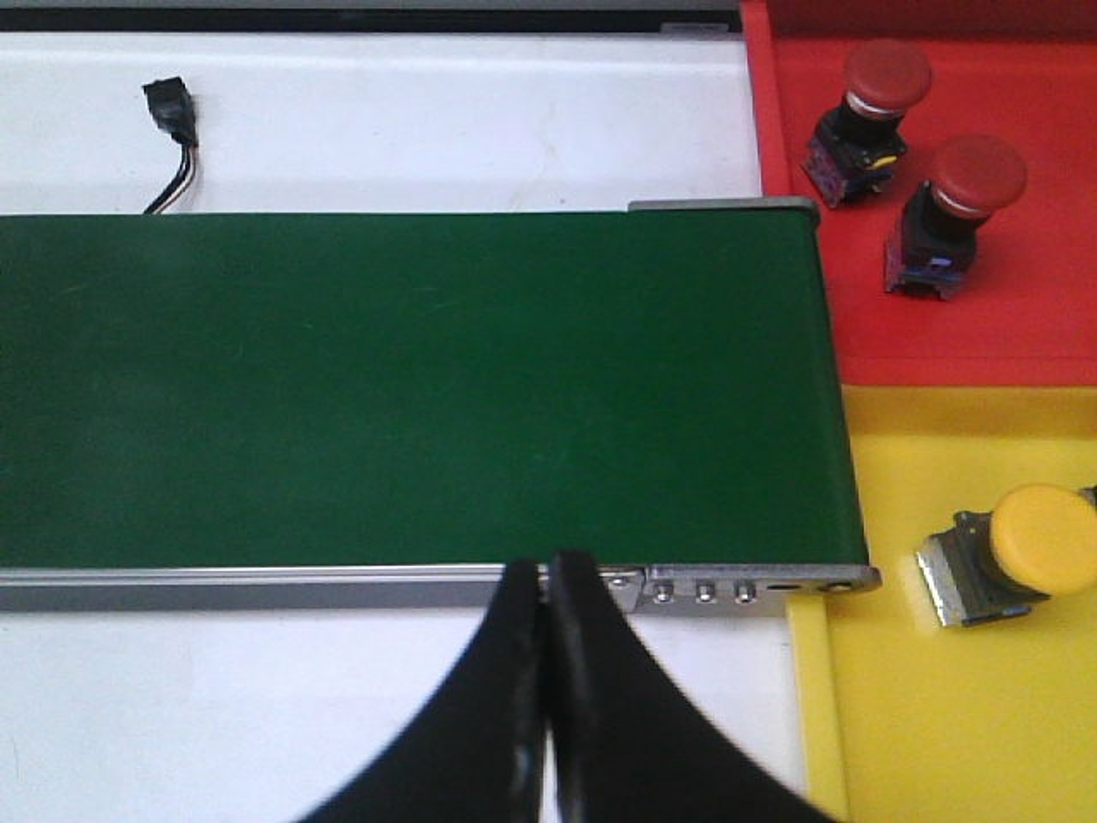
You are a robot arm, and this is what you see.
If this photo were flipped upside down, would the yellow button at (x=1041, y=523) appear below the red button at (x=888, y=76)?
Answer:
no
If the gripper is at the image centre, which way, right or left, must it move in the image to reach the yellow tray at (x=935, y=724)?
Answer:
right
